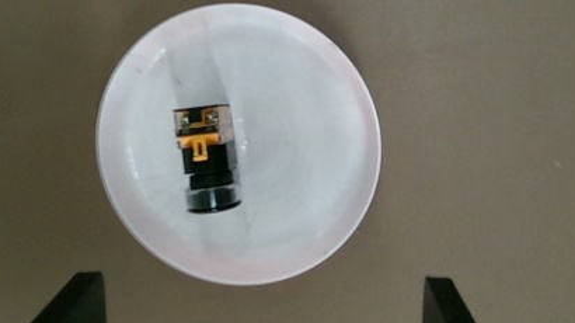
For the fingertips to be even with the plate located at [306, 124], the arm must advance 20.0 cm.
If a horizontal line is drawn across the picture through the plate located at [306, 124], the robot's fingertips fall below it.
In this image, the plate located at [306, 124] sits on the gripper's right.
